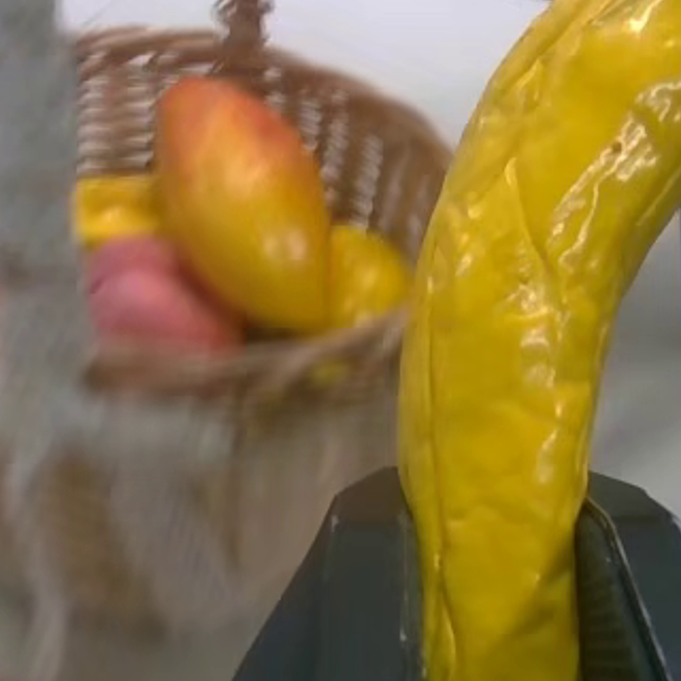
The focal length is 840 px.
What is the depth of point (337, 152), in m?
0.329
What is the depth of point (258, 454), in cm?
19.1
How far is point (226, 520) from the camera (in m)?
0.200
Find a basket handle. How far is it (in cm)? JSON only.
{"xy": [243, 5], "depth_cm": 31.9}
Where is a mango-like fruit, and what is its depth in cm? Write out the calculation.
Pixel: (243, 190)
Edge pixels: (167, 204), (326, 204)
Size in the image = 326 - 167 = 159 px
Actual size ≈ 5.6 cm
Depth = focal length · actual size / size in the image = 840 · 5.6 / 159 = 29.6 cm
